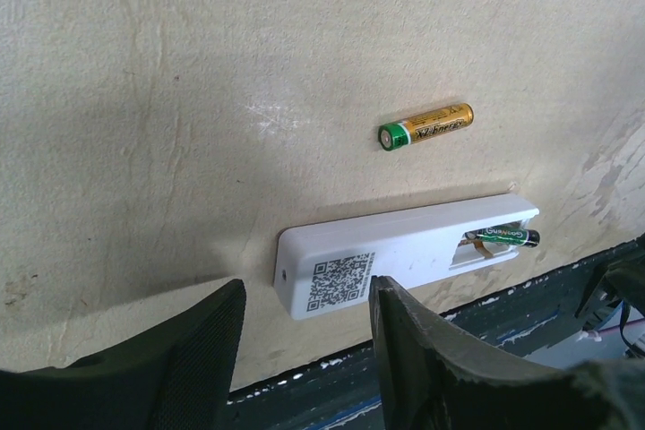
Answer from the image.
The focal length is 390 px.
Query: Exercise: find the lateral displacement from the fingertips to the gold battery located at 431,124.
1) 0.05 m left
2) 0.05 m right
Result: 2)
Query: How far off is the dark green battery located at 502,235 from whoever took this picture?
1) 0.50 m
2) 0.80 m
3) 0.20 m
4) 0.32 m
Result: 3)
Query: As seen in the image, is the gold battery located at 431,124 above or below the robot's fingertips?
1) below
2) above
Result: 2)
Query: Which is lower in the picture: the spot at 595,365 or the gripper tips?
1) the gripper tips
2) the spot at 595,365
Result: 2)
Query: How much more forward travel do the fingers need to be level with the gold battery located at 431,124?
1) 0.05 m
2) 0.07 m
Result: 1)
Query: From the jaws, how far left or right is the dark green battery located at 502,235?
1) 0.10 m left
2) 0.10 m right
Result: 2)
